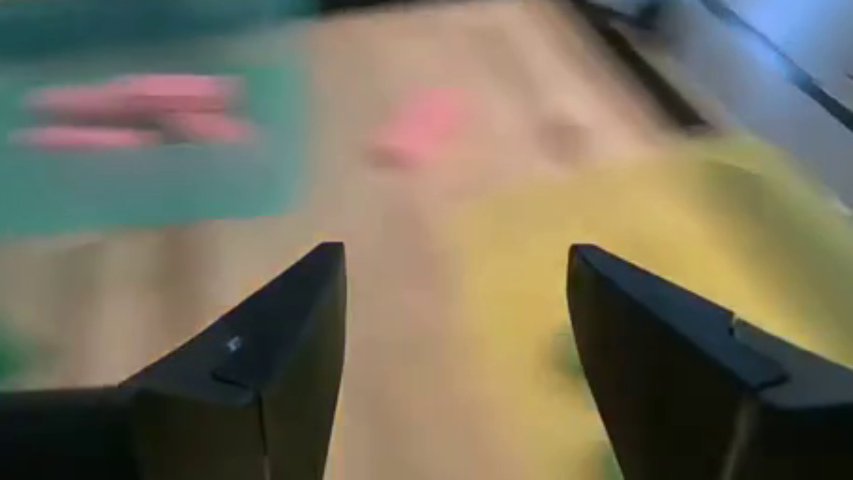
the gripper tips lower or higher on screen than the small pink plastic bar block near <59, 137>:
Lower
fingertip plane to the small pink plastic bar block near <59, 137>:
0.295 m
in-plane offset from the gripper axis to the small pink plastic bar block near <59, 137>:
Left: 0.252 m, down: 0.072 m
